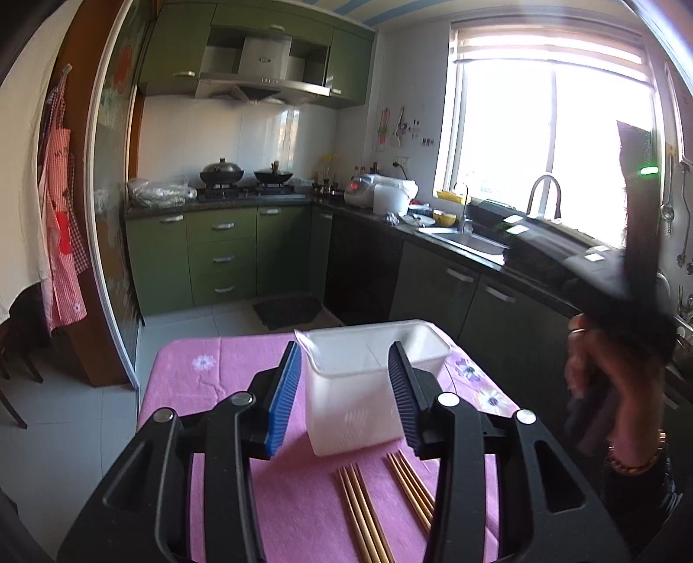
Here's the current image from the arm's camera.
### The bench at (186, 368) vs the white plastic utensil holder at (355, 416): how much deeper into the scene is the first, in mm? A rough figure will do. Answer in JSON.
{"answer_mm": 128}

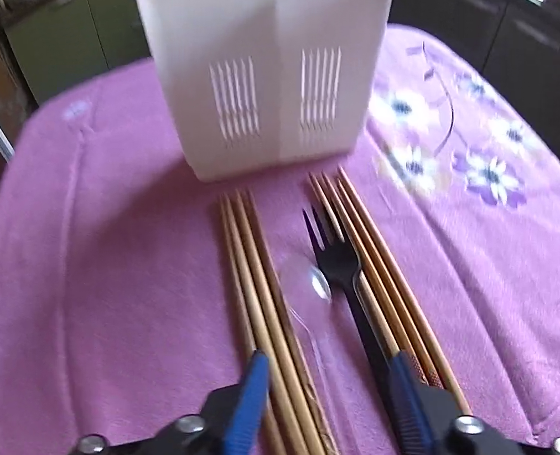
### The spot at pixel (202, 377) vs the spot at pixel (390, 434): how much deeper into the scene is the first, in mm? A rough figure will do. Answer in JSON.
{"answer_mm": 26}

